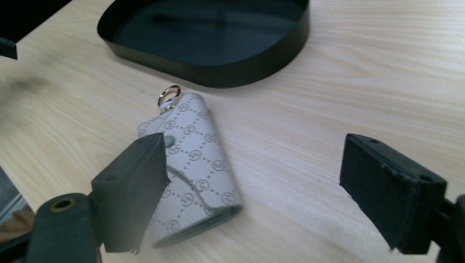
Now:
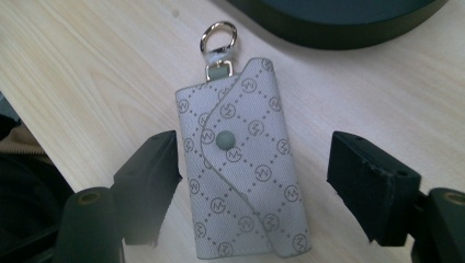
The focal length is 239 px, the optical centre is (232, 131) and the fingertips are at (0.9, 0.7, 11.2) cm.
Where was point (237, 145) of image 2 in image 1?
[176, 143]
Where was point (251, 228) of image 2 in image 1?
[191, 201]
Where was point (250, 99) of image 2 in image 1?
[184, 114]
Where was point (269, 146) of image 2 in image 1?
[198, 138]
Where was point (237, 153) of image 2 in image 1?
[176, 148]
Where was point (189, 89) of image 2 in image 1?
[146, 123]
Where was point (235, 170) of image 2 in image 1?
[175, 158]
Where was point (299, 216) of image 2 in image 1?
[226, 180]
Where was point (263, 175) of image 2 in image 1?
[195, 156]
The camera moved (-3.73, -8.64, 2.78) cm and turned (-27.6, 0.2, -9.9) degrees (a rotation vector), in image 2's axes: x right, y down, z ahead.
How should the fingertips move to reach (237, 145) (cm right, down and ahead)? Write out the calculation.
In image 1: (176, 143)
Lens distortion: small
With the camera's turn undone = (176, 143) rotated by (27.6, -0.2, 9.9) degrees = (178, 10)
Disparity in y = 10 - 145 = -135 px
Pixels from centre = 10 - 131 = -121 px
Depth = (focal length * move down - pixels from centre * move ahead) / disparity = (239 * (-8.64) - (-121) * 2.78) / (-135) = (-2064.96 - (-336.38)) / (-135) = -1728.58 / (-135) = 12.8 cm
Right of the camera = (x - centre x) * depth / focal length = (237 - 232) * 12.8 / 239 = 0.3 cm
Down from the camera = (y - centre y) * depth / focal length = (145 - 131) * 12.8 / 239 = 0.7 cm
Offset = (right, down, depth) - fingertips = (0.3, 0.7, 12.8) - (0.9, 0.7, 11.2) = (-0.6, 0.0, 1.6) cm
Would closing now pinch that exact spot? maybe
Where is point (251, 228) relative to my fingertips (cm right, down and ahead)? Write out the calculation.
In image 1: (191, 201)
Lens distortion: small
With the camera's turn undone = (191, 201) rotated by (27.6, -0.2, 9.9) degrees = (189, 76)
Disparity in y = 76 - 228 = -152 px
Pixels from centre = 76 - 131 = -55 px
Depth = (focal length * move down - pixels from centre * move ahead) / disparity = (239 * (-8.64) - (-55) * 2.78) / (-152) = (-2064.96 - (-152.9)) / (-152) = -1912.06 / (-152) = 12.6 cm
Right of the camera = (x - centre x) * depth / focal length = (251 - 232) * 12.6 / 239 = 1.0 cm
Down from the camera = (y - centre y) * depth / focal length = (228 - 131) * 12.6 / 239 = 5.1 cm
Offset = (right, down, depth) - fingertips = (1.0, 5.1, 12.6) - (0.9, 0.7, 11.2) = (0.1, 4.4, 1.4) cm
Would closing now pinch that exact spot? no
